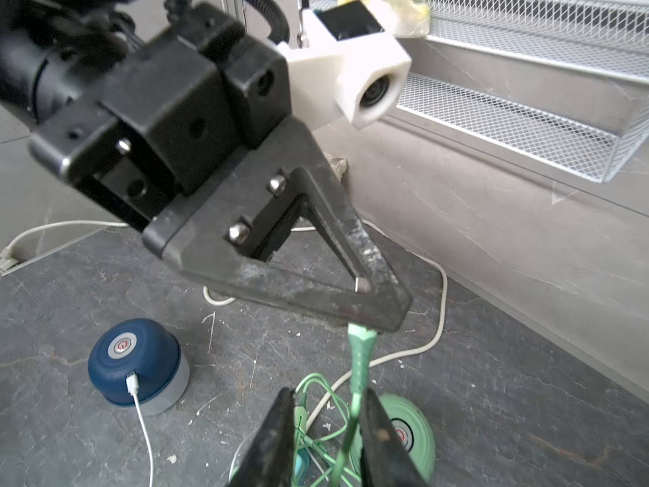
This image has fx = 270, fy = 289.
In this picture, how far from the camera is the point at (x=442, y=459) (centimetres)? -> 34.5
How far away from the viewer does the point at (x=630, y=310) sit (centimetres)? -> 38.8
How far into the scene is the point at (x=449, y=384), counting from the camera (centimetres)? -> 40.4
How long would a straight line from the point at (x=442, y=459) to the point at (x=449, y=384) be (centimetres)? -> 9.2
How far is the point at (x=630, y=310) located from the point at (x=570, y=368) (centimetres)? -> 11.6
